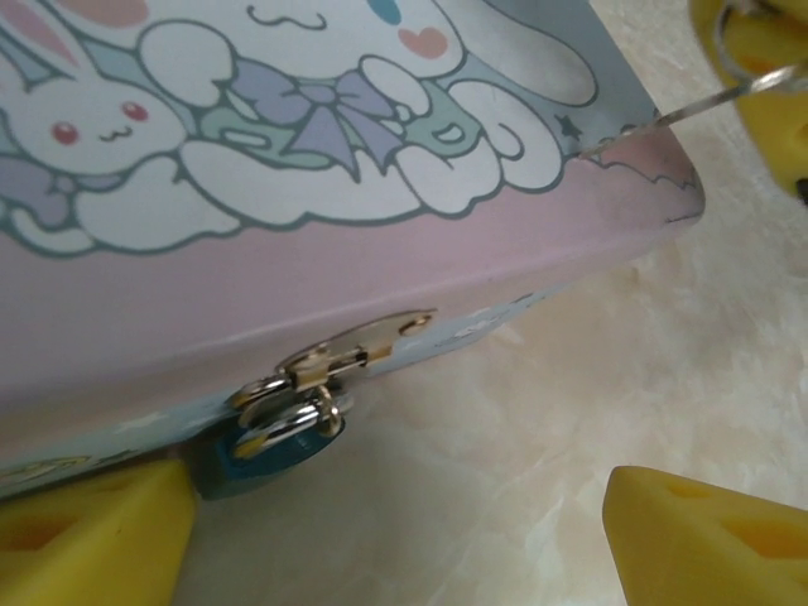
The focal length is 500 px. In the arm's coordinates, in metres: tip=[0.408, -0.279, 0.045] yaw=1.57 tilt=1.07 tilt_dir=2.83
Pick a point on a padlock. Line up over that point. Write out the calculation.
Padlock: at (270, 445)
Spot straight below the gripper: (342, 507)
Offset right in the image ≈ -0.026 m
Offset up in the image ≈ 0.005 m
Image right, in the arm's axes = (cos(yaw), sin(yaw)) = (cos(1.57), sin(1.57)) = (0.001, 1.000)
Image up, in the arm's axes = (-sin(yaw), cos(yaw)) = (-1.000, 0.001)
Move = offset right × image right + offset up × image up = -0.026 × (0.001, 1.000) + 0.005 × (-1.000, 0.001) = (-0.005, -0.026) m
Target = tip + move = (0.408, -0.279) + (-0.005, -0.026) = (0.403, -0.305) m
Length of the move = √((-0.005)² + (-0.026)²) = 0.026 m
Lined up before the move (within 0.02 m)? 0.026 ≥ 0.02, so no
